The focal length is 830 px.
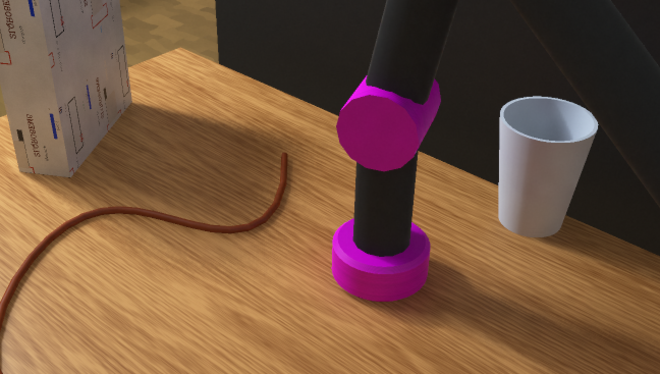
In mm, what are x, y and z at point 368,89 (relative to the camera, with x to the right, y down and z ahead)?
(26, -67, 569)

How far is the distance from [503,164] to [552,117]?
0.067 metres

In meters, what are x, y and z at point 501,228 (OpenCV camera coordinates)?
(0.151, 0.037, 0.733)

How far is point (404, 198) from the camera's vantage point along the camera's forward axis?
0.616 m

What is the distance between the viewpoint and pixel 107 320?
62.5 centimetres

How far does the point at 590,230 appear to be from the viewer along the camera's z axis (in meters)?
0.734

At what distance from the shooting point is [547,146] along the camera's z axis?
2.167 ft

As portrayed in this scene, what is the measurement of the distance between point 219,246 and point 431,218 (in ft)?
0.624

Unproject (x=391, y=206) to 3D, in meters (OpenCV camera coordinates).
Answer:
(0.046, 0.014, 0.615)

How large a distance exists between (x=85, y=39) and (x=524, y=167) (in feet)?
1.388

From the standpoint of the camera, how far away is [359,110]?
1.860ft

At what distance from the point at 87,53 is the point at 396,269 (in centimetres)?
37.7

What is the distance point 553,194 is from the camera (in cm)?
69.2

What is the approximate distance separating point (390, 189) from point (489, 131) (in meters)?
0.290

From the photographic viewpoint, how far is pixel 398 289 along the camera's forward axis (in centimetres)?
64.1

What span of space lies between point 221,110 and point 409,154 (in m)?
0.381

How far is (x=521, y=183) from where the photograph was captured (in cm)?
69.3

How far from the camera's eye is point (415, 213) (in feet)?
2.461
